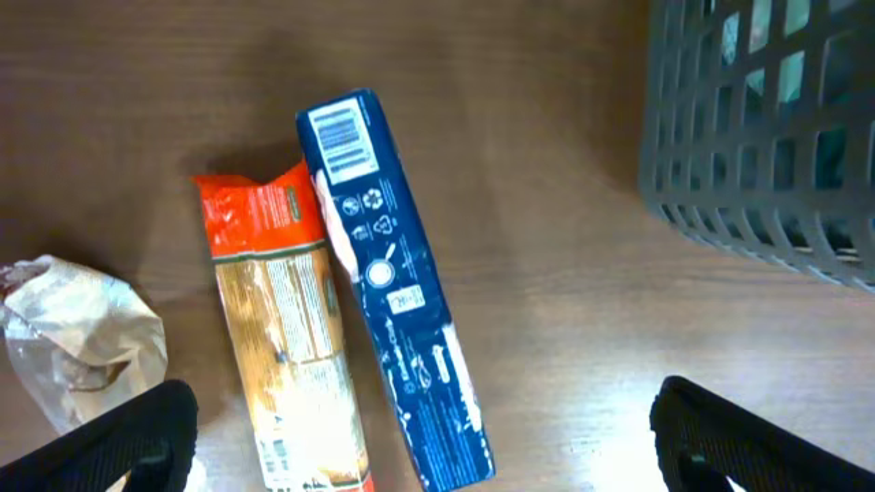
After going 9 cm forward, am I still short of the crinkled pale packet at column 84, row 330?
yes
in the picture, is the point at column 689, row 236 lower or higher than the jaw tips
higher
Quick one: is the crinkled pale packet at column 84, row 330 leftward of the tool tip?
yes
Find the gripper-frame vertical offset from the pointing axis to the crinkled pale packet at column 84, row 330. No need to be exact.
down by 12 cm
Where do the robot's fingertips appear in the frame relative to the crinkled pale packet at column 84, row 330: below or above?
below
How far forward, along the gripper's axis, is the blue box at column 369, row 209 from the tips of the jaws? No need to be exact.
18 cm
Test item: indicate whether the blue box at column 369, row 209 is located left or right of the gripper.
left
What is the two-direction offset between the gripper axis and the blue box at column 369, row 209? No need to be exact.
left by 4 cm, down by 3 cm
